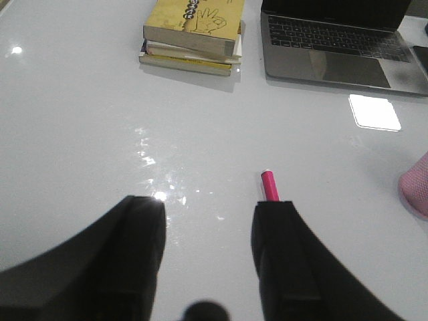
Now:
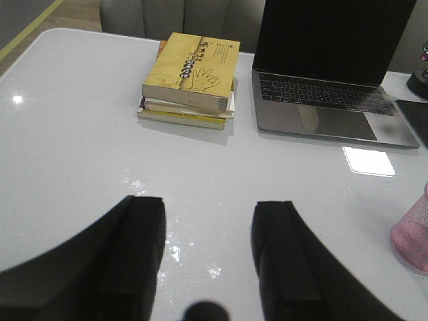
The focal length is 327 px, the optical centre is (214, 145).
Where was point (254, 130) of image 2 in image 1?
[262, 76]
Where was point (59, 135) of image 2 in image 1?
[57, 80]
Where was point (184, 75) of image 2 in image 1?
[188, 16]
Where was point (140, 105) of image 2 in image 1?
[142, 49]
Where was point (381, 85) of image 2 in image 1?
[398, 30]
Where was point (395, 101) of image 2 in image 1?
[411, 48]
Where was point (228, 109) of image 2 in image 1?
[235, 53]
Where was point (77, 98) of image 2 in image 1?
[74, 41]
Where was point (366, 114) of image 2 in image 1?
[380, 60]
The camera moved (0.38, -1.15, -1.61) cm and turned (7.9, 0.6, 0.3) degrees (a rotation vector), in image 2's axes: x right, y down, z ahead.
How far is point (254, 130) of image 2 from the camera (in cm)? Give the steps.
Same point in image 1: (262, 76)
Lens distortion: small
Without the rotation = (262, 76) rotated by (-7.9, -0.6, -0.3) degrees = (257, 122)
Parallax in y = 122 - 130 = -8 px, too small to triangulate
Depth by eye: about 59.3 cm
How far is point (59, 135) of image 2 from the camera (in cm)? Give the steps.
Same point in image 1: (57, 80)
Lens distortion: small
Without the rotation = (57, 80) rotated by (-7.9, -0.6, -0.3) degrees = (55, 127)
Parallax in y = 127 - 135 = -8 px, too small to triangulate
Depth by eye: about 51.8 cm
